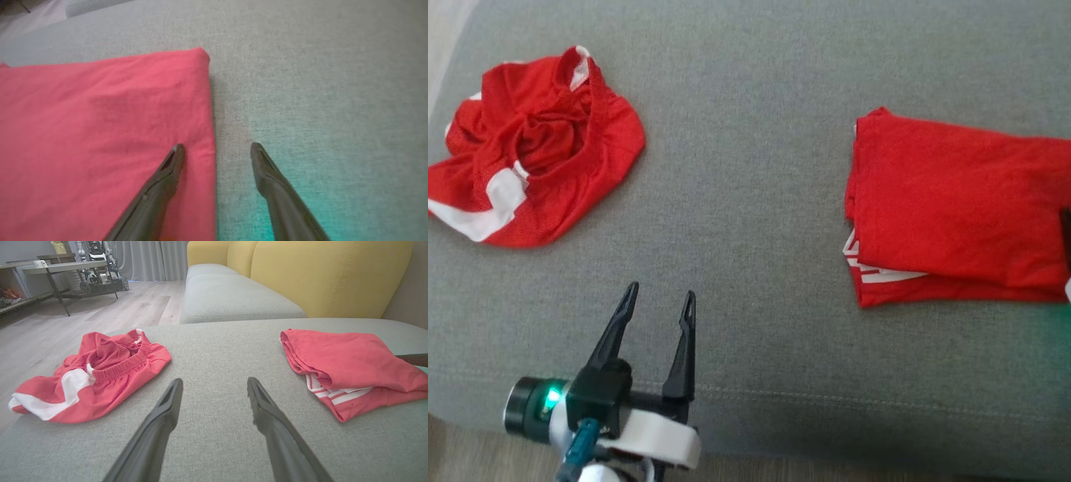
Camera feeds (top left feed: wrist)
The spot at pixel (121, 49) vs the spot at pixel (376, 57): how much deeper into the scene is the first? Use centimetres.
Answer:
5.7
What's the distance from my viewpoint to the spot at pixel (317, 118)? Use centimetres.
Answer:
12.7
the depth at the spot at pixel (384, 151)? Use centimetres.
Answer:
11.0
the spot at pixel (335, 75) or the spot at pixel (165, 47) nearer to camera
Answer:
spot at pixel (335, 75)
